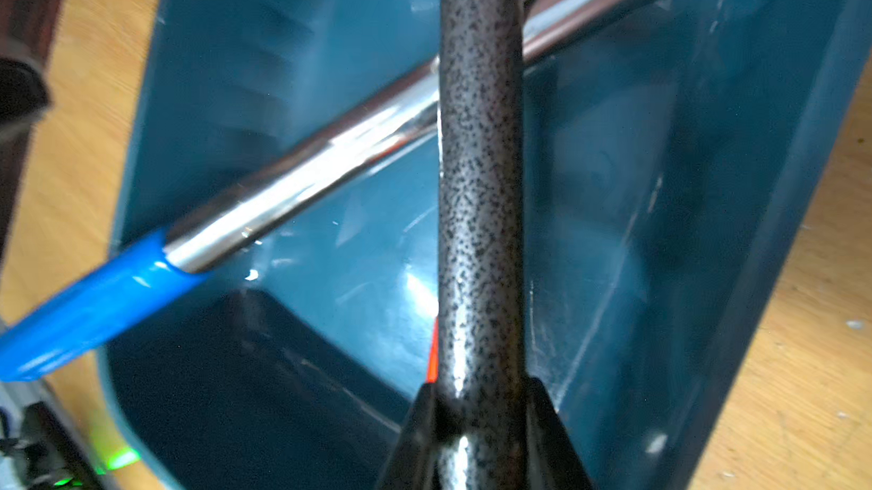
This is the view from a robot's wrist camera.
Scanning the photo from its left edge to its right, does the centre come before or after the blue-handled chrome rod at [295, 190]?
After
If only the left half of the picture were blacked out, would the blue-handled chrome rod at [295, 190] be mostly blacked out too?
Yes
